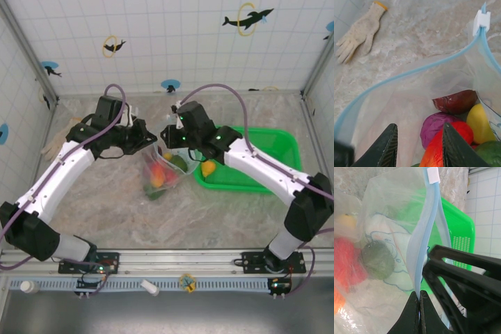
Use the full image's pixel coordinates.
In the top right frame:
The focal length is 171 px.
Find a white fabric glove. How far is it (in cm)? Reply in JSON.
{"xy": [359, 35], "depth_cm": 54.6}
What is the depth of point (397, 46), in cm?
46.3
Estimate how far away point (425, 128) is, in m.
0.28
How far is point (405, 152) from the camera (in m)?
0.35
